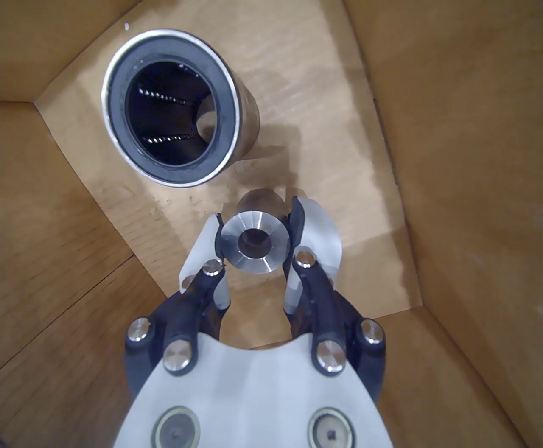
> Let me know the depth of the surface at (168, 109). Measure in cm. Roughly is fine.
Approximately 9 centimeters.
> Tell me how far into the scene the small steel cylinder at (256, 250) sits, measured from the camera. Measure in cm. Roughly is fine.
10 centimeters.
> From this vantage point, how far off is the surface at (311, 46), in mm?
110 millimeters or so.
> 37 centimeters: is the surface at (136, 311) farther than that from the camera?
no
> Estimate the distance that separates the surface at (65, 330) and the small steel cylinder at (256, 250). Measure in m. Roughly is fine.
It comes to 0.12 meters.
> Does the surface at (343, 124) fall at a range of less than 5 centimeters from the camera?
no
